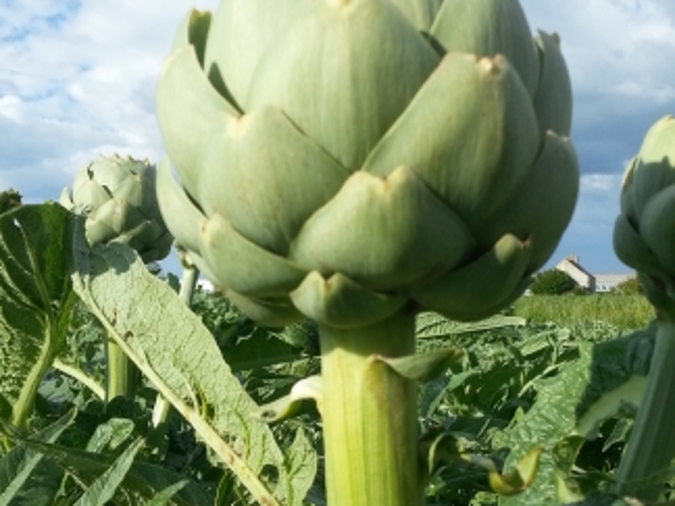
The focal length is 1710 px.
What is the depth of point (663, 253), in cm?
54.9
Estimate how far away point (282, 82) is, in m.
0.44
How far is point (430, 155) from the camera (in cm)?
43.7
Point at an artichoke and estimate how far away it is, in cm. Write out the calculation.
Position in the image: (367, 134)
Opposite edges: (159, 109), (576, 159)
Size in the image = √((576 - 159)² + (159 - 109)²) = 420 px
True size ≈ 11.0 cm
Depth = focal length · true size / size in the image = 1710 · 11.0 / 420 = 44.8 cm
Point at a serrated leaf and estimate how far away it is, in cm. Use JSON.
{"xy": [190, 380], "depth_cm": 60.4}
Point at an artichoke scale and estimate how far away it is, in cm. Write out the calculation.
Position in the image: (342, 71)
Opposite edges: (248, 111), (413, 28)
Size in the image = √((413 - 248)² + (111 - 28)²) = 185 px
True size ≈ 4.7 cm
Depth = focal length · true size / size in the image = 1710 · 4.7 / 185 = 43.4 cm
